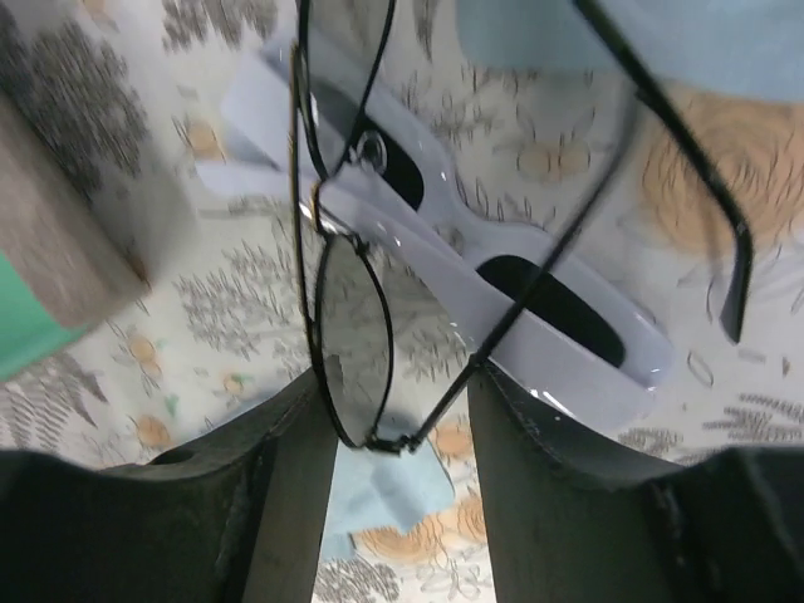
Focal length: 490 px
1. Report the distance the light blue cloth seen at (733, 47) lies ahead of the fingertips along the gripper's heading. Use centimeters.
It's 3.8cm.
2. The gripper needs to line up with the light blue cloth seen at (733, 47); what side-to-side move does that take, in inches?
Approximately 3.1in to the right.
